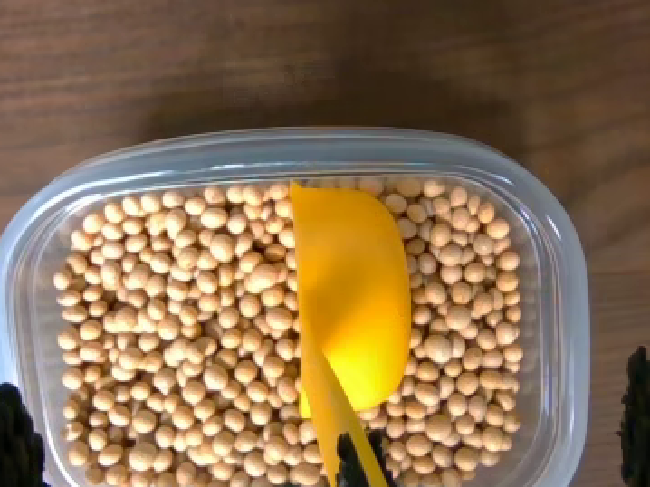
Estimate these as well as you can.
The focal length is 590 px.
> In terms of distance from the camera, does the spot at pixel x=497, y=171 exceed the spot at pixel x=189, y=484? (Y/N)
N.
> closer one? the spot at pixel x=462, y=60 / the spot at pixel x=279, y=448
The spot at pixel x=279, y=448.
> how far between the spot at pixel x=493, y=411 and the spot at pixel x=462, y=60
4.8 inches.
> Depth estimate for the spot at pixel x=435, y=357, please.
6.8 inches.
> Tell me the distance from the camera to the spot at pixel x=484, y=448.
6.9 inches.
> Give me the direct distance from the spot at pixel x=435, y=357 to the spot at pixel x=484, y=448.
1.2 inches.
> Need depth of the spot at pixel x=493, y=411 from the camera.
6.9 inches.
